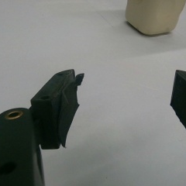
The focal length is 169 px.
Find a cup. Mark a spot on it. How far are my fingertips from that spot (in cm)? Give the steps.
Where the fingertips would meet: at (123, 85), depth ≈ 10.8 cm
Cup: at (155, 15), depth ≈ 27.0 cm
Forward = object depth - fingertip depth = 27.0 - 10.8 = 16.2 cm
Right of the fingertips ≈ 5.8 cm
Down from the fingertips ≈ -12.1 cm
Distance = sqrt(forward^2 + right^2 + down^2) = sqrt(16.2^2 + 5.8^2 + (-12.1)^2) = 21.0 cm
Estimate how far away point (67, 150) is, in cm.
13.8
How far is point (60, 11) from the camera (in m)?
0.331
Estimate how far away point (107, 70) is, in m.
0.219
